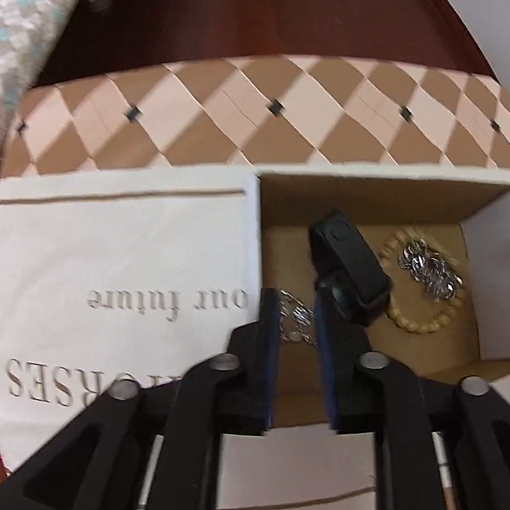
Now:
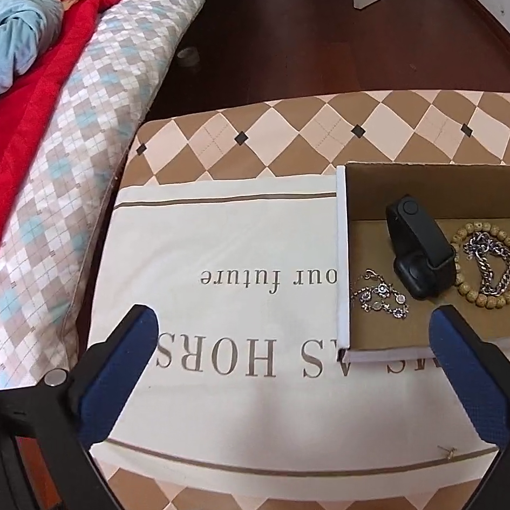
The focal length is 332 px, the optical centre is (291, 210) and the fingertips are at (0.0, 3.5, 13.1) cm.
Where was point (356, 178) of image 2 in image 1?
[273, 189]
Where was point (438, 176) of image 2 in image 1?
[373, 187]
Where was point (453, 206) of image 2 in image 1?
[385, 213]
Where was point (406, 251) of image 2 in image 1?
[329, 270]
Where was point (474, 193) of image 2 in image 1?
[411, 201]
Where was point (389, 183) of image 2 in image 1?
[314, 196]
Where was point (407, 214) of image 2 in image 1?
[335, 239]
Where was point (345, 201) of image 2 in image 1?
[258, 217]
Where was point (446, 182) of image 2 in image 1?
[381, 191]
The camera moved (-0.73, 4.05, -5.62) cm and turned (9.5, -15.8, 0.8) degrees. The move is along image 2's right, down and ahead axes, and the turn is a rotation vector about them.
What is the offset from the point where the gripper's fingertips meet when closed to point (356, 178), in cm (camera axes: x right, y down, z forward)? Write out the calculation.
In image 1: (273, 189)
Lens distortion: small
Corrected for the turn = (273, 189) rotated by (-9.5, 15.8, -0.8) degrees = (366, 244)
Disparity in y = 244 - 178 = 66 px
Pixels from centre = 244 - 210 = 34 px
Depth = (focal length * move down - pixels from centre * move ahead) / disparity = (332 * 4.05 - 34 * (-5.62)) / 66 = (1344.6 - (-191.08)) / 66 = 1535.68 / 66 = 23.3 cm
Right of the camera = (x - centre x) * depth / focal length = (356 - 291) * 23.3 / 332 = 4.6 cm
Down from the camera = (y - centre y) * depth / focal length = (178 - 210) * 23.3 / 332 = -2.2 cm
From the fingertips = (right, down, depth) - fingertips = (4.6, -2.2, 23.3) - (0.0, 3.5, 13.1) = (4.6, -5.7, 10.2) cm
Between the fingers? no
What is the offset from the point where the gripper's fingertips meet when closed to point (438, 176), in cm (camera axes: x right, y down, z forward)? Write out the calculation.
In image 1: (373, 187)
Lens distortion: noticeable, but triangulation still works here
Corrected for the turn = (373, 187) rotated by (-9.5, 15.8, -0.8) degrees = (481, 241)
Disparity in y = 241 - 176 = 65 px
Pixels from centre = 241 - 210 = 31 px
Depth = (focal length * move down - pixels from centre * move ahead) / disparity = (332 * 4.05 - 31 * (-5.62)) / 65 = (1344.6 - (-174.22)) / 65 = 1518.82 / 65 = 23.4 cm
Right of the camera: about 11.1 cm
Down from the camera: about -2.5 cm
From the fingertips = (right, down, depth) - fingertips = (11.1, -2.5, 23.4) - (0.0, 3.5, 13.1) = (11.1, -6.0, 10.3) cm
Between the fingers? no
